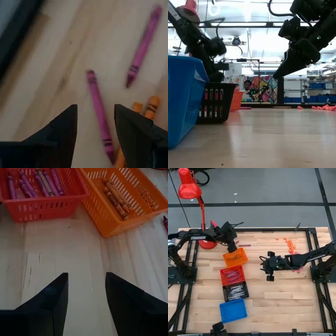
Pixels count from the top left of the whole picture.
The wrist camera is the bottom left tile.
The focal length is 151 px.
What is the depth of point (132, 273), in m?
0.228
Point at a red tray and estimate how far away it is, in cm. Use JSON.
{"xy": [41, 189], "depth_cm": 26.2}
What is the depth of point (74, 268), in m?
0.211
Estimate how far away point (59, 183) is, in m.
0.268
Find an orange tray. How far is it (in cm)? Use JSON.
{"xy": [127, 193], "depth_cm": 29.1}
